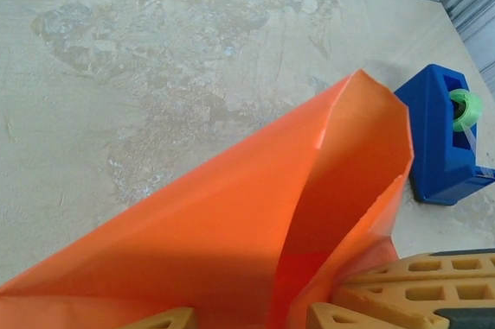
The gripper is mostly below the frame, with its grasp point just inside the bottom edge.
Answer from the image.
left-right and up-down from the gripper axis to the large bright orange paper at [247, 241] - Left: 0.0 in, up: 1.0 in.
distance from fingertips to the green-cored tape roll - 15.7 in.
